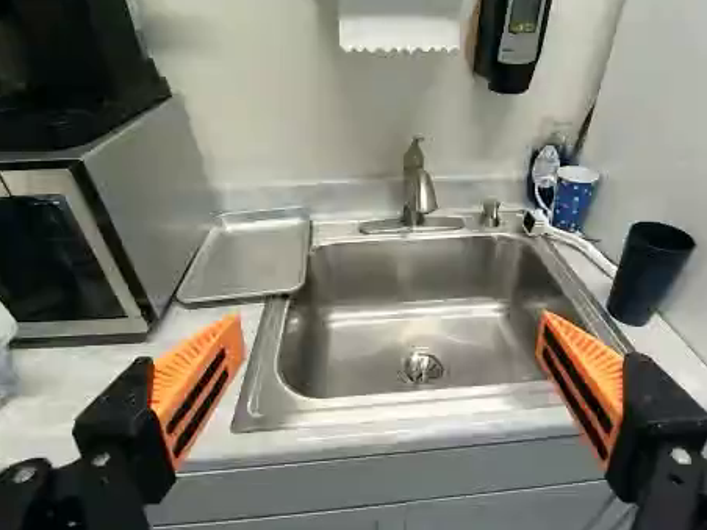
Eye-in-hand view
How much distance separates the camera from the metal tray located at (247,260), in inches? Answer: 31.9 inches.
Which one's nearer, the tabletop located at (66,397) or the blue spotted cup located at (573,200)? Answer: The tabletop.
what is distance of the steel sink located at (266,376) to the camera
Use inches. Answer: 22.9 inches.
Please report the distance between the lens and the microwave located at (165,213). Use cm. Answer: 67.3 centimeters.
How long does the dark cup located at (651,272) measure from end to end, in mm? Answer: 182 millimeters.
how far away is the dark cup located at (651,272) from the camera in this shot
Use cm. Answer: 59.2 centimeters.
